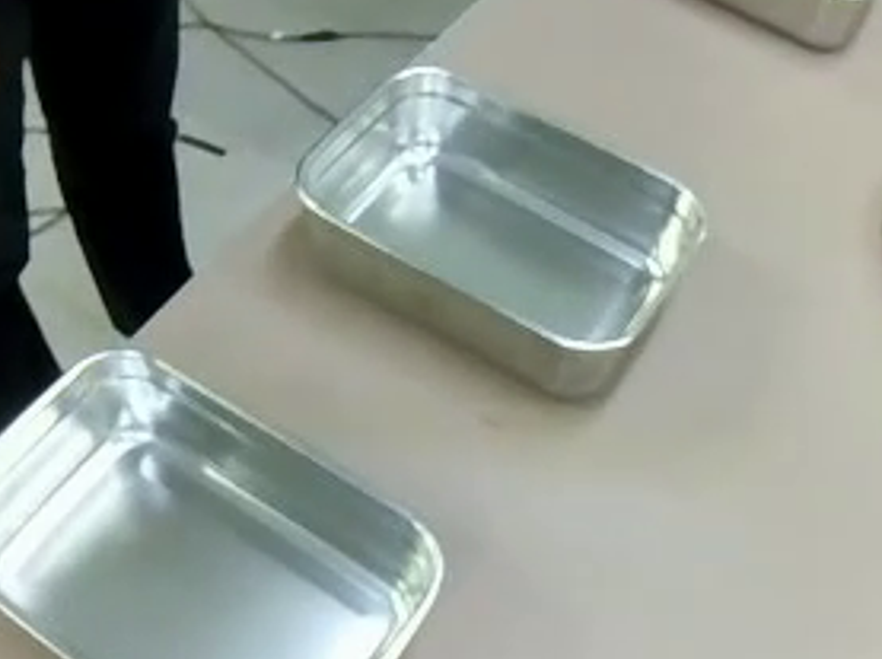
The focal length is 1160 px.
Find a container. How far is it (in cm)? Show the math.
Position in the image: (504, 233)
Opposite edges: (330, 137), (656, 311)
Size in the image = √((656 − 330)² + (311 − 137)²) = 370 px
True size ≈ 19.0 cm
Depth = focal length × true size / size in the image = 1160 × 19.0 / 370 = 59.6 cm
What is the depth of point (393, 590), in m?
0.490
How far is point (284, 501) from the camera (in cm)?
50.4
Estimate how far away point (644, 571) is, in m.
0.508
